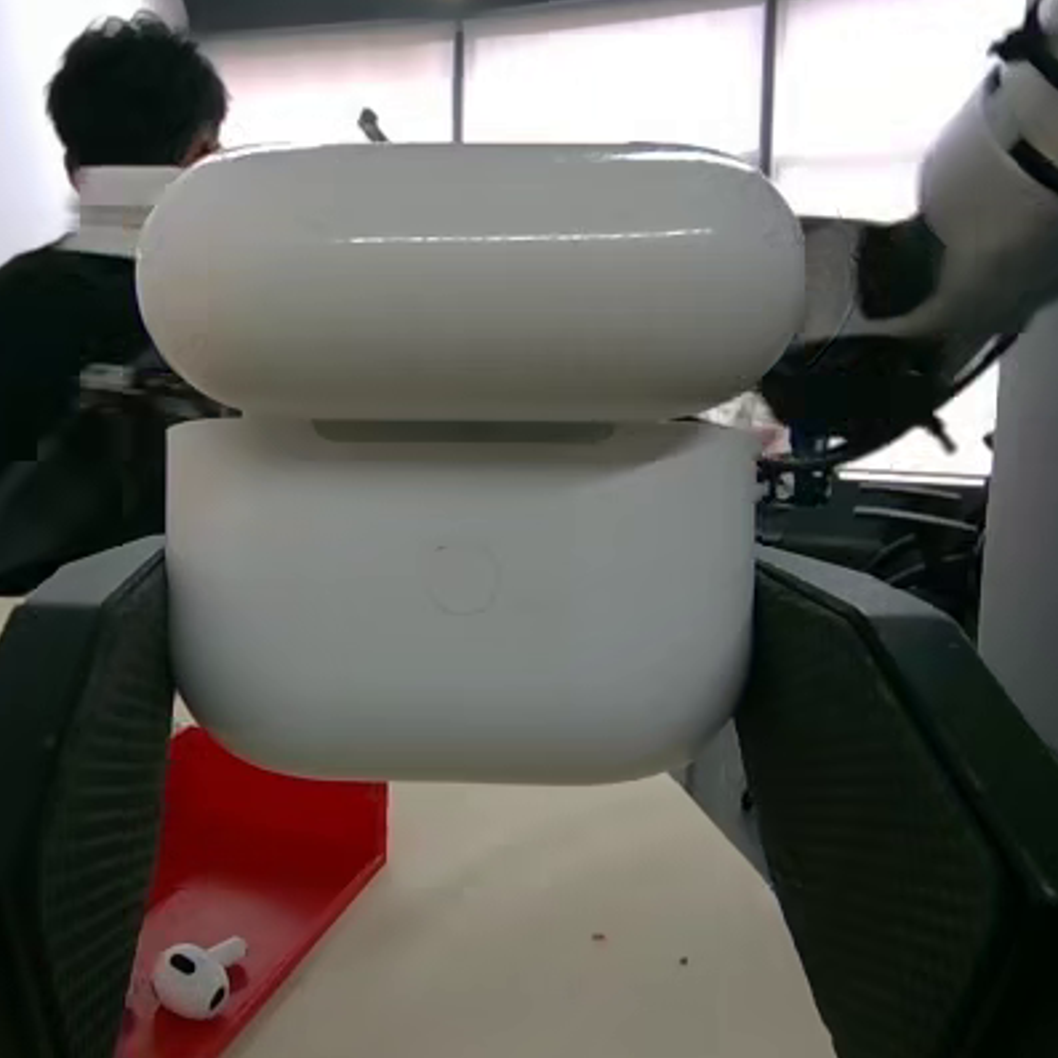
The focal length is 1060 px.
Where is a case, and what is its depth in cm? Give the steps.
Location: (462, 462)
Edges: (471, 145), (471, 782)
Size in the image = 782 - 145 = 637 px
True size ≈ 5.1 cm
Distance from the camera = focal length · true size / size in the image = 1060 · 5.1 / 637 = 8.5 cm
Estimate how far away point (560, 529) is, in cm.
8.5
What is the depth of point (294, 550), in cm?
8.7
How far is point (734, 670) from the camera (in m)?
0.088
